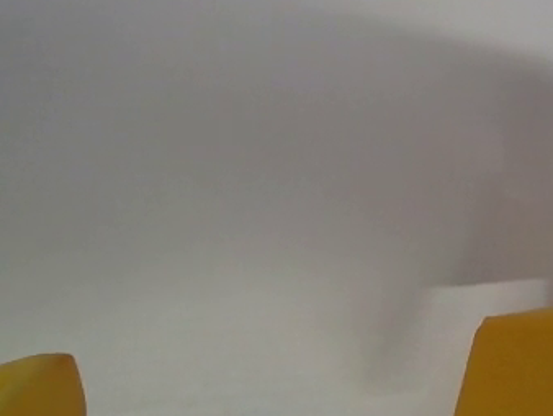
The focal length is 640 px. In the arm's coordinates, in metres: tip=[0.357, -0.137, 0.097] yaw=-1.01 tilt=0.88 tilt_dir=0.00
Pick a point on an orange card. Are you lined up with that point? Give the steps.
Orange card: at (537, 384)
Spot straight below the gripper: (157, 353)
Offset right in the image: about 0.090 m
Offset up in the image: about -0.008 m
Image right, in the arm's axes = (cos(yaw), sin(yaw)) = (cos(-1.01), sin(-1.01)) = (0.532, -0.847)
Image up, in the arm's axes = (-sin(yaw), cos(yaw)) = (0.847, 0.532)
Move = offset right * image right + offset up * image up = 0.090 * (0.532, -0.847) + (-0.008) * (0.847, 0.532) = (0.041, -0.080) m
Target = tip + move = (0.357, -0.137) + (0.041, -0.080) = (0.398, -0.217) m
Length of the move = sqrt(0.041^2 + (-0.080)^2) = 0.090 m
Lined up (within 0.02 m)? 0.090 >= 0.02, so no
